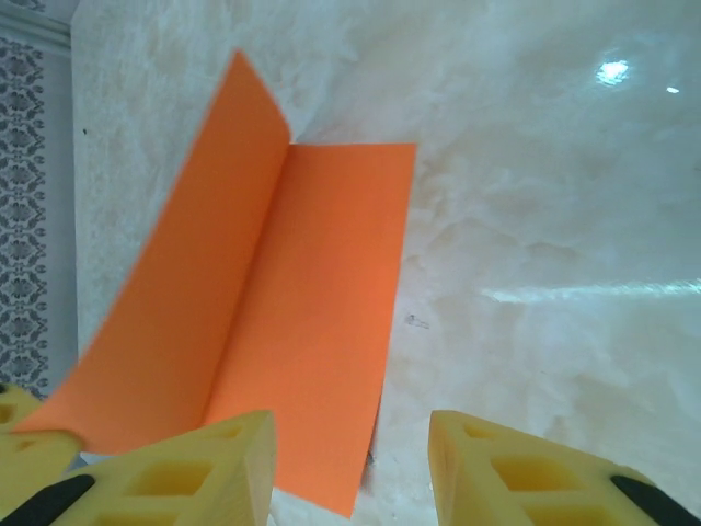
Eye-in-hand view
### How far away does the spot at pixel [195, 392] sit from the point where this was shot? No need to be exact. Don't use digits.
Twenty-three centimetres

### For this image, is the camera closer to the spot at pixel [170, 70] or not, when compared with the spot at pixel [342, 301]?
No

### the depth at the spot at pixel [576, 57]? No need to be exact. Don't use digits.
Fifteen centimetres

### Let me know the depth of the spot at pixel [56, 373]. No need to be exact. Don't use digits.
Sixty-six centimetres

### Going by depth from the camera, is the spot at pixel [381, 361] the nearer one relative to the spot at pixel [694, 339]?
No

